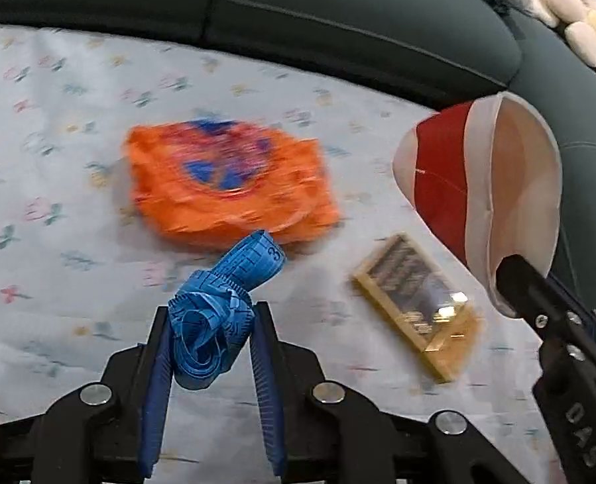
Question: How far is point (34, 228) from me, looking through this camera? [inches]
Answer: 7.5 in

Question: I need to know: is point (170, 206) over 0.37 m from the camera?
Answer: no

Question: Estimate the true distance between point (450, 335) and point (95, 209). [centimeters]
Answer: 23.0 cm

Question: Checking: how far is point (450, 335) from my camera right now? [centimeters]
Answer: 24.7 cm

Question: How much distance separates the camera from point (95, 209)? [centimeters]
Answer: 21.0 cm

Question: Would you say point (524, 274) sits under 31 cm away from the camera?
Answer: yes

